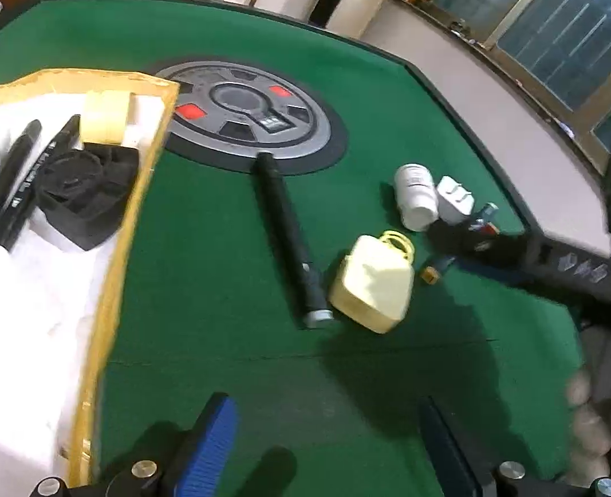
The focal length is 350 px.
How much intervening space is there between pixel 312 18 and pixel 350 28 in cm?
22.7

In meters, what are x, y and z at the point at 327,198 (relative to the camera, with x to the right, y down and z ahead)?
(0.017, -0.041, 0.284)

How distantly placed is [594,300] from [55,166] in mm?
285

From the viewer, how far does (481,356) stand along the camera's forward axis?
244 millimetres

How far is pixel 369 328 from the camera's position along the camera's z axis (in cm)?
21.3

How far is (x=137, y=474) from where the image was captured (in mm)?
65

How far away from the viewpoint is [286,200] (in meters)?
0.242

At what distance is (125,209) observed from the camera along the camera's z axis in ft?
0.582

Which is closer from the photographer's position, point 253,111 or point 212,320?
point 212,320

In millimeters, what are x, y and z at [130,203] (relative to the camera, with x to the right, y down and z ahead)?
(-78, -22, 143)

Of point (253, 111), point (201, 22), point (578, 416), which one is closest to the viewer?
point (578, 416)

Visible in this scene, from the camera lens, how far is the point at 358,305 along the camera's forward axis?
0.208 m

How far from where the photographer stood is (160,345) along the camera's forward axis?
0.518ft

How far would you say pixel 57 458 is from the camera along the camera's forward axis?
10.0cm

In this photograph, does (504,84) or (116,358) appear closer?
(116,358)

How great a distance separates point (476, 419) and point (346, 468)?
0.113 meters

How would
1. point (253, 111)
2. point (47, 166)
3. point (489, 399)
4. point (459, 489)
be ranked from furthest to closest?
point (253, 111), point (489, 399), point (47, 166), point (459, 489)

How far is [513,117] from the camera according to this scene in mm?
1151

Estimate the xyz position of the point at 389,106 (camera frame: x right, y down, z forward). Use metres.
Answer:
(0.122, -0.219, 0.494)

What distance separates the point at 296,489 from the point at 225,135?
0.856 feet

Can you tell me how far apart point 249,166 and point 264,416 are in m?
0.184

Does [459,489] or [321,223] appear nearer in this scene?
[459,489]

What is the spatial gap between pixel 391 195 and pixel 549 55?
1.536 m
